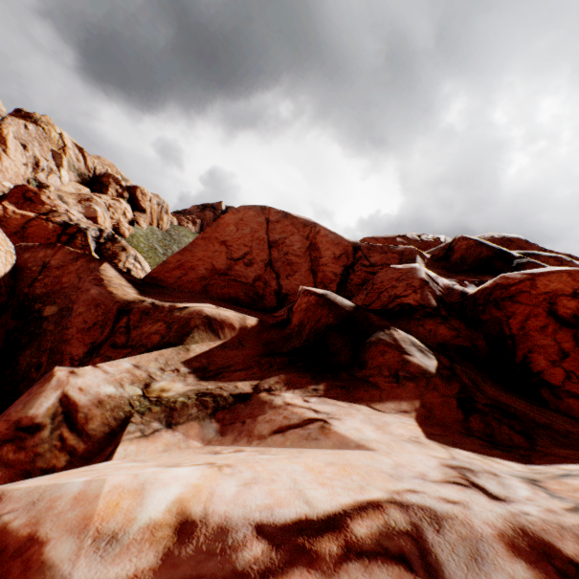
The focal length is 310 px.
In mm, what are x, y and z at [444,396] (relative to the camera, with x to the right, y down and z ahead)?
(4378, 3023, 8673)

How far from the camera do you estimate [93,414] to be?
23.6 ft

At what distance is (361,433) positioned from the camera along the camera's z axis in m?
6.25

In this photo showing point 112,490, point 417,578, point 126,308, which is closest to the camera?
point 417,578

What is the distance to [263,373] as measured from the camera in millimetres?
10406

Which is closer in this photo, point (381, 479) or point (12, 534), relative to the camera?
point (12, 534)

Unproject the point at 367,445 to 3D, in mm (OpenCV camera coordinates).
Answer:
(1456, 2892, 5719)

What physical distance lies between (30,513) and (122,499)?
877 mm

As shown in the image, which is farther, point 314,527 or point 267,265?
point 267,265

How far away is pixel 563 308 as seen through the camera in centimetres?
1114

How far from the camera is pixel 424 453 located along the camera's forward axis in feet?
18.2

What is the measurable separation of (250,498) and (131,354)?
10218 mm

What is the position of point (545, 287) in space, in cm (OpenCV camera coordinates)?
(957, -8, 1138)

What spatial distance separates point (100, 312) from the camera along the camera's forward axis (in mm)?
14018

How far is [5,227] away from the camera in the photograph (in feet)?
66.2

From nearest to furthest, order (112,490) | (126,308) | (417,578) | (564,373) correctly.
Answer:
1. (417,578)
2. (112,490)
3. (564,373)
4. (126,308)

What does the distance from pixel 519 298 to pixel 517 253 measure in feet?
49.1

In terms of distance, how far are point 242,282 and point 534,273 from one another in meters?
17.7

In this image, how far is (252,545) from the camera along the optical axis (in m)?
2.63

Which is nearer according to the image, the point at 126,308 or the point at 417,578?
the point at 417,578

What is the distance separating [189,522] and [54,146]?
53581 millimetres

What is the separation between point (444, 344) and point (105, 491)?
521 inches

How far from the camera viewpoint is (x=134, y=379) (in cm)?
857
